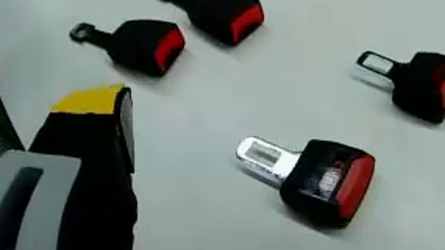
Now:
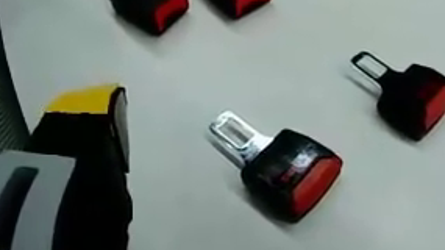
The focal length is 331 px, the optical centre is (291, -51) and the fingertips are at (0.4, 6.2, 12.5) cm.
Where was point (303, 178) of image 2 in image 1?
[342, 183]
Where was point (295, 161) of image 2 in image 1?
[331, 168]
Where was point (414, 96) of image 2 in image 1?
[429, 79]
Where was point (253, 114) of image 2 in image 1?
[275, 134]
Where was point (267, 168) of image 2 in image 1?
[306, 182]
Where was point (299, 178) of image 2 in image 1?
[337, 184]
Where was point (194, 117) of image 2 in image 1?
[217, 148]
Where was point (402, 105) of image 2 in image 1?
[416, 93]
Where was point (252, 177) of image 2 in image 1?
[292, 193]
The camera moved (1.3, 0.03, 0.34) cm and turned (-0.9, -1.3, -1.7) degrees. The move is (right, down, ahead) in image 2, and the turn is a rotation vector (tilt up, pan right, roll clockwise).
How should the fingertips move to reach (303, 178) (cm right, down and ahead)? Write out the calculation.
Same point in image 1: (342, 183)
Lens distortion: too large to triangulate
Depth by eye: about 15.6 cm
Right of the camera: about 0.7 cm
Down from the camera: about 13.1 cm
From the fingertips = (right, down, depth) - fingertips = (0.7, 13.1, 15.6) - (0.4, 6.2, 12.5) = (0.3, 6.9, 3.1) cm
If I closed now, would that point be between the fingertips? no
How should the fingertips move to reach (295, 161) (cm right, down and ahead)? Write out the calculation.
Same point in image 1: (331, 168)
Lens distortion: too large to triangulate
Depth by eye: about 16.6 cm
Right of the camera: about 0.2 cm
Down from the camera: about 12.5 cm
From the fingertips = (right, down, depth) - fingertips = (0.2, 12.5, 16.6) - (0.4, 6.2, 12.5) = (-0.2, 6.3, 4.1) cm
If I closed now, would that point be between the fingertips? no
